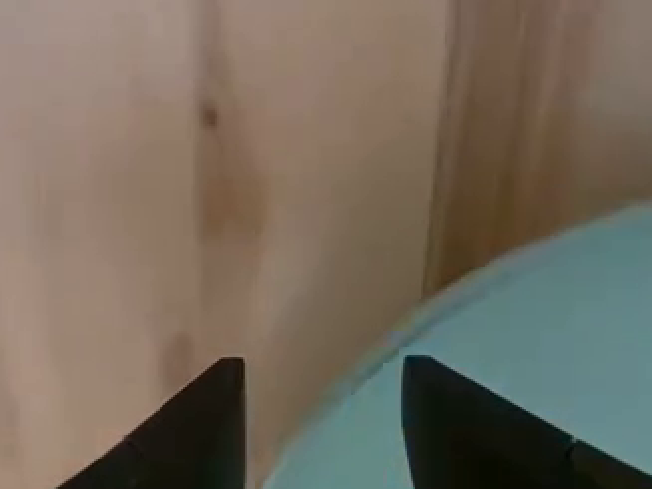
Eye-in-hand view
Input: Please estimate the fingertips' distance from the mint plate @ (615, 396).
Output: About 7.8 centimeters.
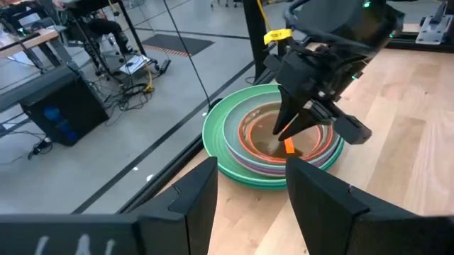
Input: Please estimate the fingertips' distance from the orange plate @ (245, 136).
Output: About 29.7 centimeters.
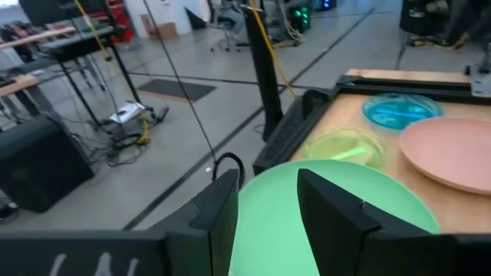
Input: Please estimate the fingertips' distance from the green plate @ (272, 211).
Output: About 23.8 centimeters.
